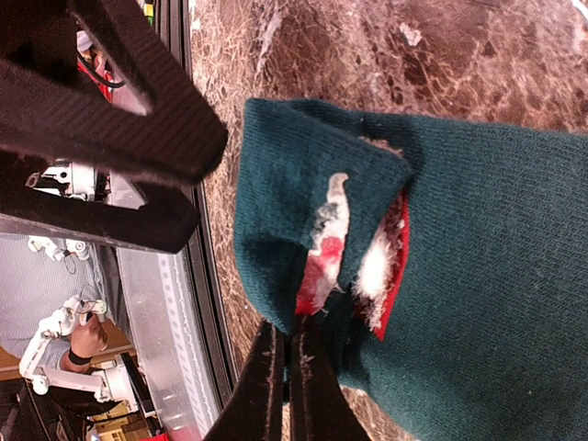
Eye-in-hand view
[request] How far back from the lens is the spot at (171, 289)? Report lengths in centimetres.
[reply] 24.8 cm.
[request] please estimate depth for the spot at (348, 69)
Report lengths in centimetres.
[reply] 8.4 cm.
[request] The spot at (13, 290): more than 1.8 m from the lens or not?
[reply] No.
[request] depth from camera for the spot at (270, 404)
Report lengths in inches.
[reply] 1.9 in.
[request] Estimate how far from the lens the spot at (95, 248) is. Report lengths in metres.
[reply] 0.869 m.
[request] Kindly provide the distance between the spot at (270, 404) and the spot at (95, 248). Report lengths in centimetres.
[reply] 101.6 cm.
